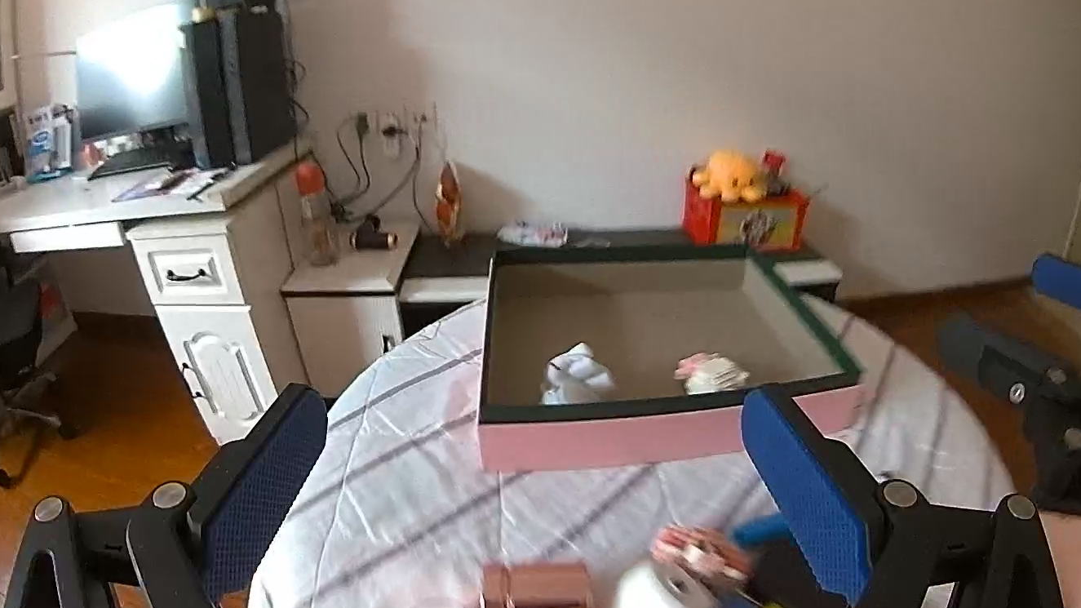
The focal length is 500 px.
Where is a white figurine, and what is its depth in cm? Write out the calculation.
Pixel: (577, 375)
Edge pixels: (545, 375), (609, 371)
Size in pixels = sqrt((609 - 545)^2 + (375 - 371)^2) = 64 px
Real size: about 4.6 cm
Distance from the camera = focal length * real size / size in pixels = 500 * 4.6 / 64 = 35.9 cm
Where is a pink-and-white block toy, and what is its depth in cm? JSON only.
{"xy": [711, 371], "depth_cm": 35.8}
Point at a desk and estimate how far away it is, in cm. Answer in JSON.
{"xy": [135, 212], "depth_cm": 85.0}
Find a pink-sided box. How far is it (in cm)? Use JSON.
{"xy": [624, 438], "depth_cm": 30.5}
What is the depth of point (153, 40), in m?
1.046
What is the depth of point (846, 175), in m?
1.469
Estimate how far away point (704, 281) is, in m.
0.518
